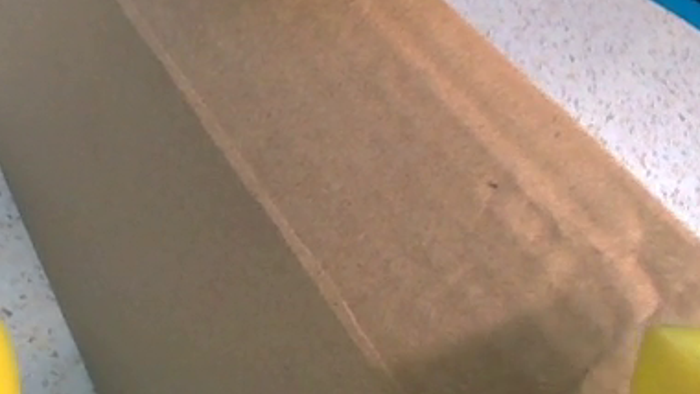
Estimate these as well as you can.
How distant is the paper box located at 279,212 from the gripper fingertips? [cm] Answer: ~3.7 cm.
